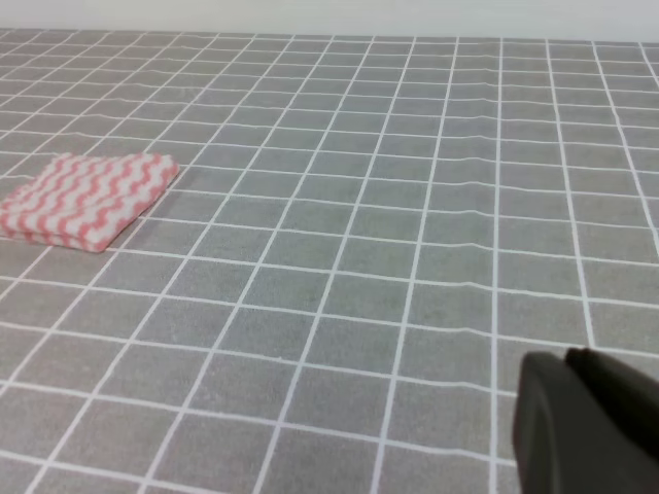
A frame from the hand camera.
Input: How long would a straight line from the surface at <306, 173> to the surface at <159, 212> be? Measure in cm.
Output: 11.4cm.
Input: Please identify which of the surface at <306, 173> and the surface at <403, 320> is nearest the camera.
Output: The surface at <403, 320>.
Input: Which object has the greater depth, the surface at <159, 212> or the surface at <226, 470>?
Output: The surface at <159, 212>.
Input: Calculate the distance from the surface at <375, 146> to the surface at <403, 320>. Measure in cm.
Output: 21.2cm.
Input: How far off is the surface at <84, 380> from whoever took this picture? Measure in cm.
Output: 31.3cm.
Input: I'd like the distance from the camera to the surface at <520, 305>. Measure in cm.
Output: 34.6cm.
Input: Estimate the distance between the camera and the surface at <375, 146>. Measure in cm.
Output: 50.9cm.
